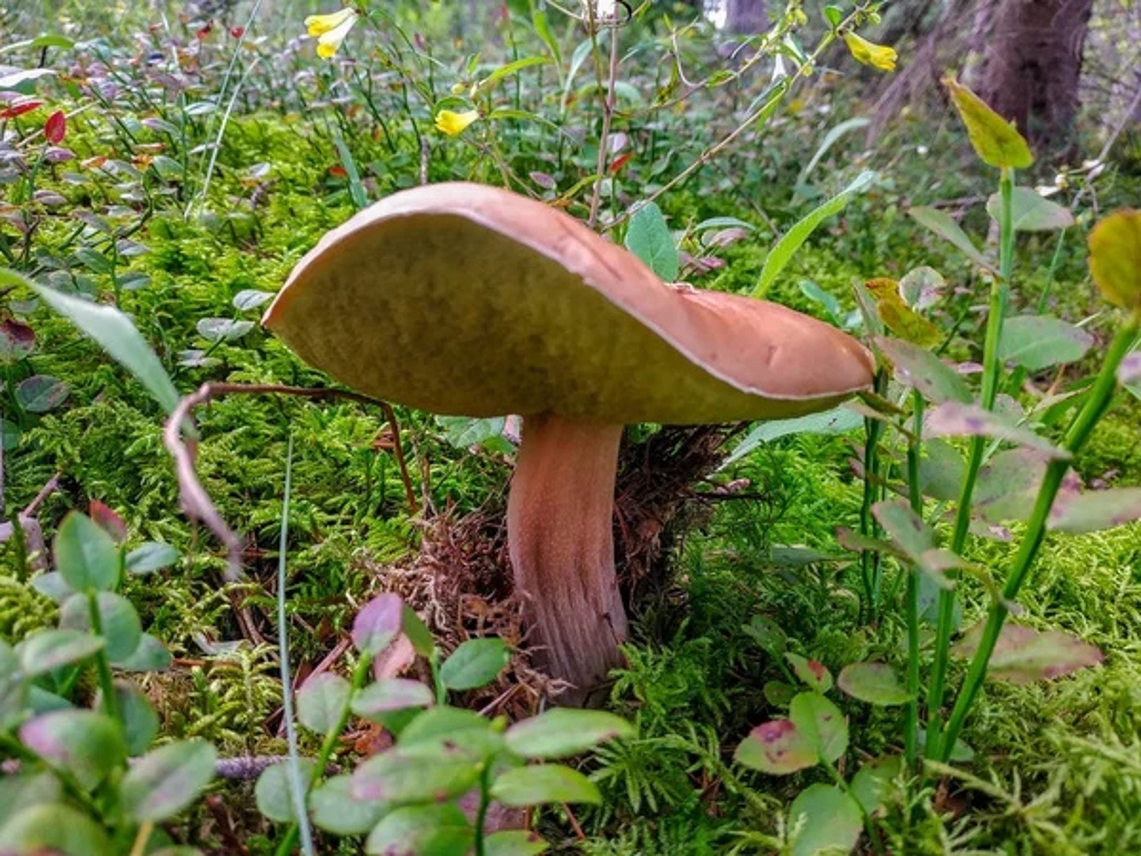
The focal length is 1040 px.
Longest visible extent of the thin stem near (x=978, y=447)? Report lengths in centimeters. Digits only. 11.9
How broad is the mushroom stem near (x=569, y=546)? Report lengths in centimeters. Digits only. 2.6
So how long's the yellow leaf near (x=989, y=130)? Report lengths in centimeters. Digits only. 2.3
